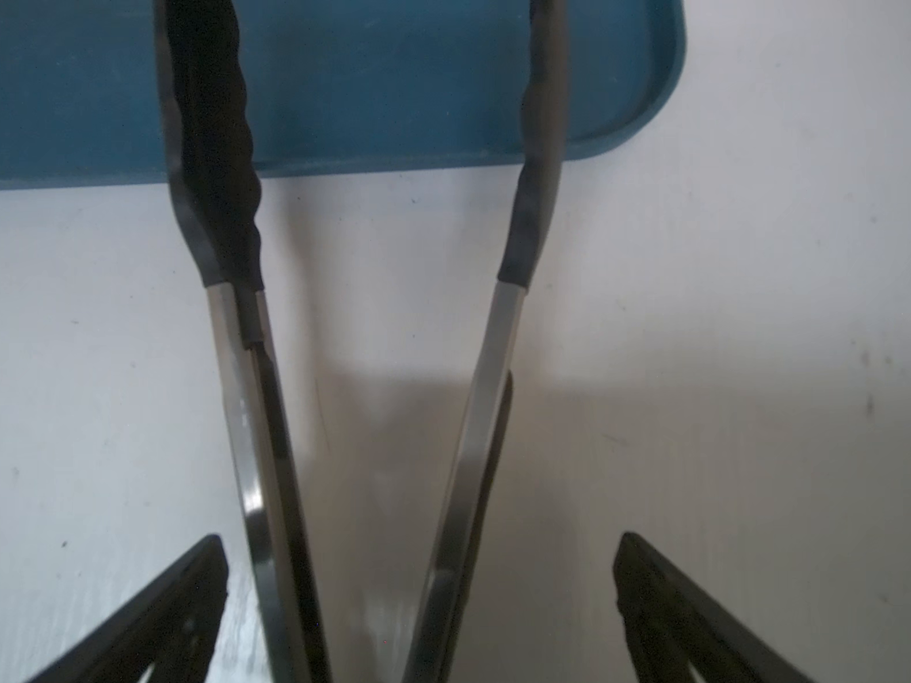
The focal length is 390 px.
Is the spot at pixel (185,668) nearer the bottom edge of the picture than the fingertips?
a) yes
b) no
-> a) yes
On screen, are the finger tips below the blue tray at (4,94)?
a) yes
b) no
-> a) yes
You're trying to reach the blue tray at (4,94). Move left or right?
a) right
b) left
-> b) left
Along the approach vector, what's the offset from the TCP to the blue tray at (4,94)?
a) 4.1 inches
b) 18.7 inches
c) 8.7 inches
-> a) 4.1 inches
